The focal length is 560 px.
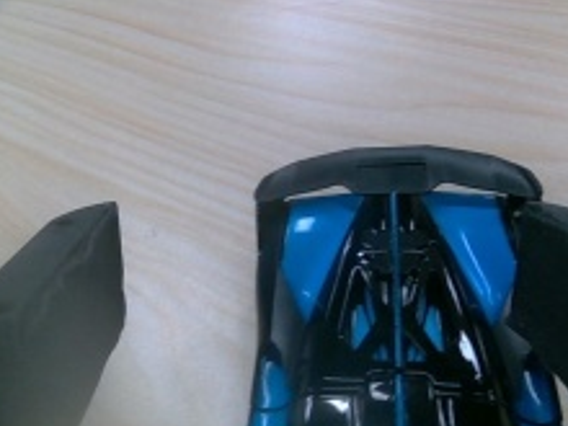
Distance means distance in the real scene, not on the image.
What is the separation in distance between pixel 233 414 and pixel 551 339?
3.26 inches

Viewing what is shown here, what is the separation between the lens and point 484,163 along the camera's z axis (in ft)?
0.438

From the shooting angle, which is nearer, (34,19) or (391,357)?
(391,357)

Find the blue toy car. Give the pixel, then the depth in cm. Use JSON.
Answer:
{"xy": [393, 344], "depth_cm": 11.6}

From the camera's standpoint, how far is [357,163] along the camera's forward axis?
14.3 cm

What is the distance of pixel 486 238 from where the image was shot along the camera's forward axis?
12.0 centimetres

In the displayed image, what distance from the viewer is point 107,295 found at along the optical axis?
9.0 cm

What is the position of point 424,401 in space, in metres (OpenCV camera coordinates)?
(0.027, 0.036, 0.108)

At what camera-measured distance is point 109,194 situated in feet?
0.635

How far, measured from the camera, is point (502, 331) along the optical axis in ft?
0.325

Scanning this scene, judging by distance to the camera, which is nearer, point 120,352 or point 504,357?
point 504,357

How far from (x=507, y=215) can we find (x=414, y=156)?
29mm

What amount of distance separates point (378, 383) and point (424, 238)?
0.120 ft

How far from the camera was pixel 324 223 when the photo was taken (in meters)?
0.135

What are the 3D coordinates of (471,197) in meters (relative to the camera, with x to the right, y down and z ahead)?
(0.045, -0.004, 0.135)

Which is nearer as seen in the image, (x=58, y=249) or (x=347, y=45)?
(x=58, y=249)

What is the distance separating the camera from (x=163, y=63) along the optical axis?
0.773 ft

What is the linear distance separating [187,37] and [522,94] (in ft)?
0.458
